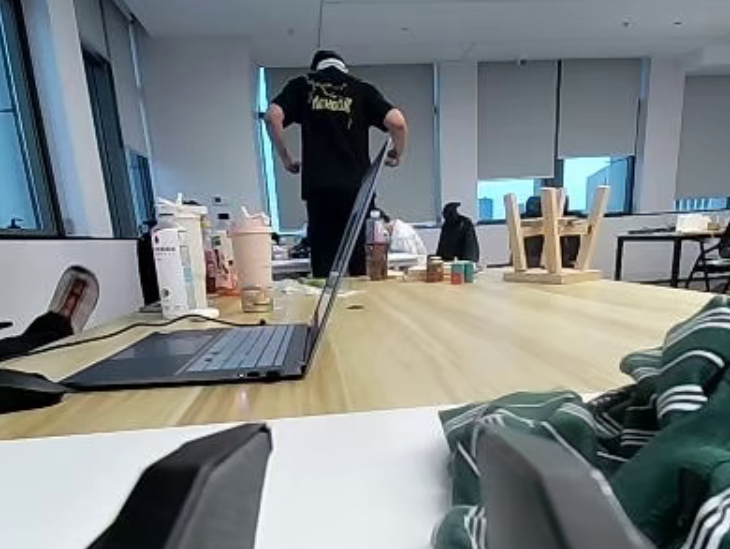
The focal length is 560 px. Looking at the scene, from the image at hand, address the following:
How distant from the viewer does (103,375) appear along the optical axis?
0.53 meters

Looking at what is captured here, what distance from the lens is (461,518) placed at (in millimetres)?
196

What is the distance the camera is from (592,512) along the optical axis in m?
0.06

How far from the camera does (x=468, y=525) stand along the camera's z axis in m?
0.19

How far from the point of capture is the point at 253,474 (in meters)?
0.08

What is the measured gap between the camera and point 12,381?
0.46 metres

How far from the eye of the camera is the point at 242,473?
79 millimetres

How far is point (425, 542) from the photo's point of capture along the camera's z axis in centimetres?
21.3

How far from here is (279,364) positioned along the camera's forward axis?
532mm
